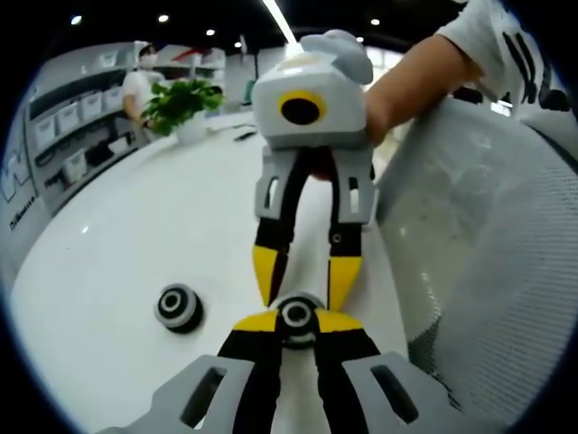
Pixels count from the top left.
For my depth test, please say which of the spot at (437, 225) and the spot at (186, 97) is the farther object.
spot at (186, 97)
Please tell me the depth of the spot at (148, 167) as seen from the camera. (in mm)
486
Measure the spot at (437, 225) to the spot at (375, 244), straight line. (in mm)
75
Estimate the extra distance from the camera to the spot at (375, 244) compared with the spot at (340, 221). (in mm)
72
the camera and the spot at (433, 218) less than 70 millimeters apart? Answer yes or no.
no
